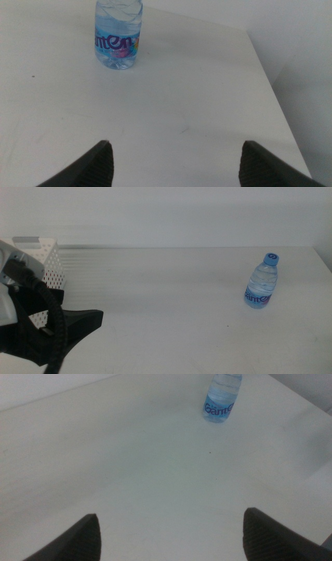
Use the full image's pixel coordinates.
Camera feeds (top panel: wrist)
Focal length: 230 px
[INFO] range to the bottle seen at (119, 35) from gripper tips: 257 millimeters.
